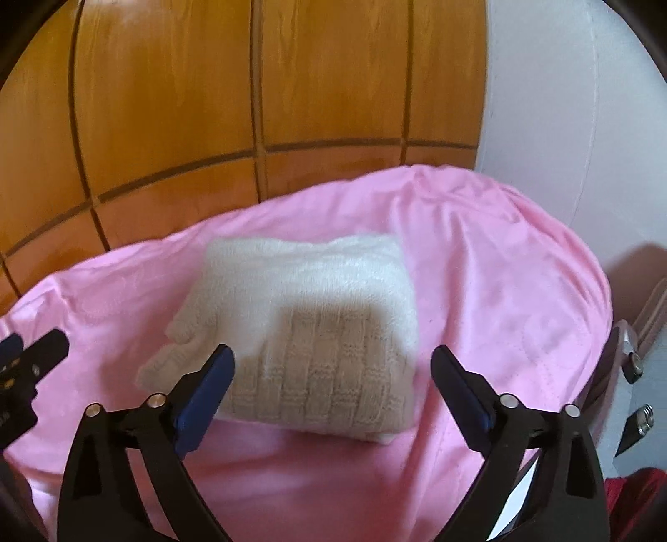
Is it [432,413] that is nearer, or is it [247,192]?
[432,413]

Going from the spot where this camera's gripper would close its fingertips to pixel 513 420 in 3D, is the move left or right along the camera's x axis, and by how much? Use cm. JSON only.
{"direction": "right", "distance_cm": 5.2}

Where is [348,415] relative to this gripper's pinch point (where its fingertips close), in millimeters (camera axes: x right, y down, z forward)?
(9, 55, 20)

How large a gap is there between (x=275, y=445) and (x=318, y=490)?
0.173 ft

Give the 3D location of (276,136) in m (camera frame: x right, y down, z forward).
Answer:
(-0.117, -0.284, 0.460)

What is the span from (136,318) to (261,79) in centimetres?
47.2

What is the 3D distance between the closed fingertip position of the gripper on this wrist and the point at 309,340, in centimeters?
5.9

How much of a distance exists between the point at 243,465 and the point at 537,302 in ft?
1.37

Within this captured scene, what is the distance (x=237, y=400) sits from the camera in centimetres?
15.3

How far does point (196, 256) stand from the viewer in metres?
0.38

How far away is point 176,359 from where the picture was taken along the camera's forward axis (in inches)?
6.65

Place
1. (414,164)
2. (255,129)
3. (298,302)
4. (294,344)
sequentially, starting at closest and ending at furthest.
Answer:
(294,344), (298,302), (255,129), (414,164)

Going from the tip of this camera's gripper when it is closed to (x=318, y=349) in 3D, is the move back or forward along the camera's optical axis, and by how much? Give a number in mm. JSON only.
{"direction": "forward", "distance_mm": 48}

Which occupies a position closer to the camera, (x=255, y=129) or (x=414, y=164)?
(x=255, y=129)

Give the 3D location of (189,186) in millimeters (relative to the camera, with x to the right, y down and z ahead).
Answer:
(-289, -179, 434)

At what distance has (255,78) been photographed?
36.9 cm

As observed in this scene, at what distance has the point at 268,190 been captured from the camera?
20.53 inches

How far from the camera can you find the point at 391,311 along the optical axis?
21.1cm

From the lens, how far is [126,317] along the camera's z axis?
0.28 m

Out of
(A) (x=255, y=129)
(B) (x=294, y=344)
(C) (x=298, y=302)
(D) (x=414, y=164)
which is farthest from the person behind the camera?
(D) (x=414, y=164)

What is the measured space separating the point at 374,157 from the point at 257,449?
2.052 ft

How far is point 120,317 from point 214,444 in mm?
253

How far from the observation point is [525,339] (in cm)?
24.6

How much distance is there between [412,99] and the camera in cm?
52.8

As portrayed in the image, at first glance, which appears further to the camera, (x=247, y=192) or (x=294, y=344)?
(x=247, y=192)

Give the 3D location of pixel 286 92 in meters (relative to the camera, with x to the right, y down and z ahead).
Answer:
(-0.095, -0.367, 0.413)

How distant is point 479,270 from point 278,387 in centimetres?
33.5
